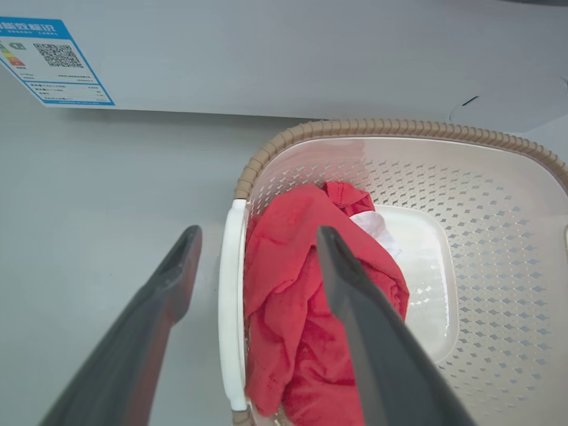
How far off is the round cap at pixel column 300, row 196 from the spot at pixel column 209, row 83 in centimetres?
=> Not in frame.
I'd like the distance from the camera to the spot at pixel column 65, row 19. I need it in centimetres.
=> 18.0
Need depth of the blue label at pixel column 37, row 59 from the camera. I need it in centimetres.
=> 21.1
What's the camera depth reading for the red garment at pixel column 293, row 319 in centimetres?
=> 18.7
Report the depth value at the spot at pixel column 404, row 86. I need it in centimetres.
=> 27.9
